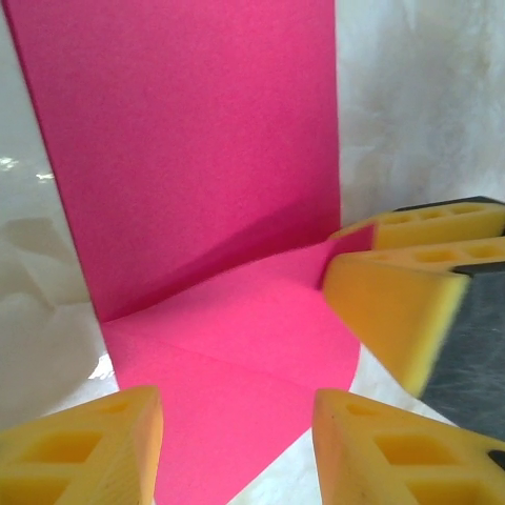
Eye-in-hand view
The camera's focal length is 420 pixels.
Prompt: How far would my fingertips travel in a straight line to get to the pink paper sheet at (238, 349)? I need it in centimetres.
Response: 3.9 centimetres

